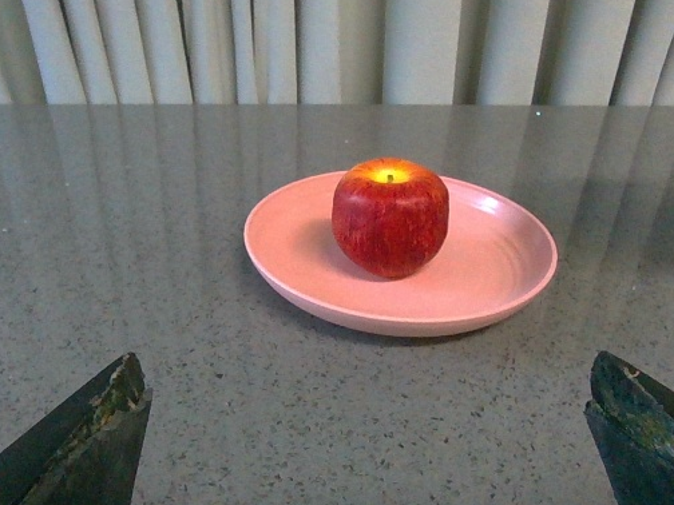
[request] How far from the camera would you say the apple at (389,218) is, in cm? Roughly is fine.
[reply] Roughly 30 cm from the viewpoint.
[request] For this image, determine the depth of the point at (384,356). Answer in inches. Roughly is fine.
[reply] Approximately 11 in.
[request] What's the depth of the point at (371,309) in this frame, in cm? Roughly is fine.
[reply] Looks like 31 cm.
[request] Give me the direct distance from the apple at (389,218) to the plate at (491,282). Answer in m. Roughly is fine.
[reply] Roughly 0.08 m.
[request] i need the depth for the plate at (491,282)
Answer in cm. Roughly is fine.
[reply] It's roughly 34 cm from the lens.
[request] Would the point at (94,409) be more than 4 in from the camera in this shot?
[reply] No
